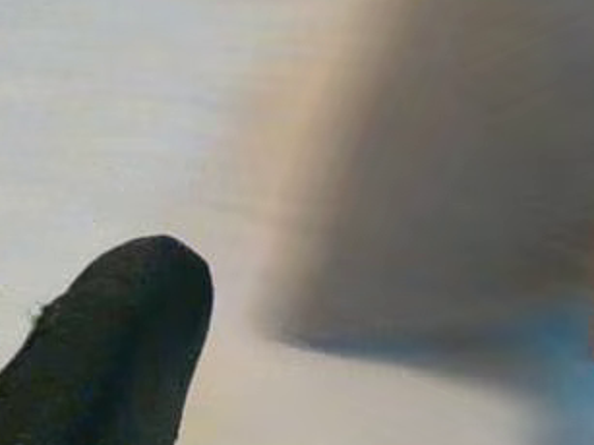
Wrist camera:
distance camera to pixel (76, 324) - 3.1 inches.
pixel (66, 322) z-depth - 3.2 inches.
farthest of pixel (101, 287) and pixel (260, 337) - Pixel (260, 337).
pixel (391, 372) to pixel (244, 178) dist - 5.1 inches.
pixel (391, 372) distance from lens - 12.1 inches.
pixel (240, 175) distance to camera - 15.4 inches.
distance pixel (101, 287) to pixel (66, 322) - 0.3 inches.
distance camera to pixel (244, 178) - 15.3 inches.
